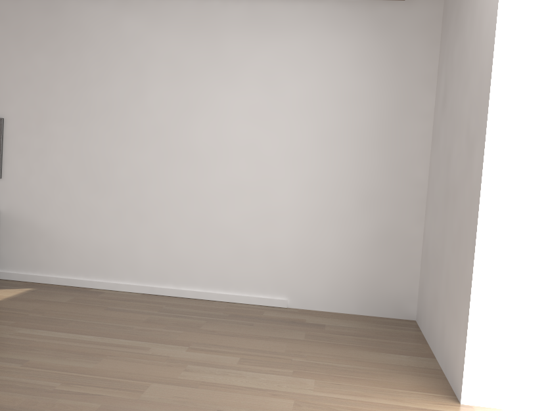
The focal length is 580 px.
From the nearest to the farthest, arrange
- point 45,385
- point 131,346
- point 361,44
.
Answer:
point 45,385
point 131,346
point 361,44

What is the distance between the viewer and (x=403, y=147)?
4.49m

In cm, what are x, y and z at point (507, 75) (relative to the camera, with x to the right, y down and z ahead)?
(108, -60, 276)

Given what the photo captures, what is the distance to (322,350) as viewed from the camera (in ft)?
11.6

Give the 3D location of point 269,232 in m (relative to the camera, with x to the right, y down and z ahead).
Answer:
(-0.04, 0.21, 4.64)

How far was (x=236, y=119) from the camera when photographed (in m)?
4.62

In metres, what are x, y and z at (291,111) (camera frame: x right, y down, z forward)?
(0.13, -0.73, 4.58)

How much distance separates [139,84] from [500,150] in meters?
2.97

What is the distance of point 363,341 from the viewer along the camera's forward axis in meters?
3.82

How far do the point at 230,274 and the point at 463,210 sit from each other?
6.96 ft

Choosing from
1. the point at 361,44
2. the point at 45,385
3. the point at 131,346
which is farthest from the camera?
the point at 361,44

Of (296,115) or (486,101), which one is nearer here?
(486,101)

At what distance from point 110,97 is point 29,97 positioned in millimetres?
715

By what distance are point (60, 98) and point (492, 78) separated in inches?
136

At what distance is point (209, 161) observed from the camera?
15.3 feet

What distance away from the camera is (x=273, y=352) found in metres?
3.44

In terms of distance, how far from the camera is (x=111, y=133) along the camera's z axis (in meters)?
4.75

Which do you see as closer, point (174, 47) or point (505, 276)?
point (505, 276)

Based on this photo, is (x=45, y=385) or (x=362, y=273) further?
(x=362, y=273)

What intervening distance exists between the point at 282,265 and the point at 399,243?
3.03ft

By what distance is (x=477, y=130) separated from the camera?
2.97 m

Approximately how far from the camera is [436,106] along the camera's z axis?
4358 mm

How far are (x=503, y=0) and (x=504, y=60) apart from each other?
27 cm
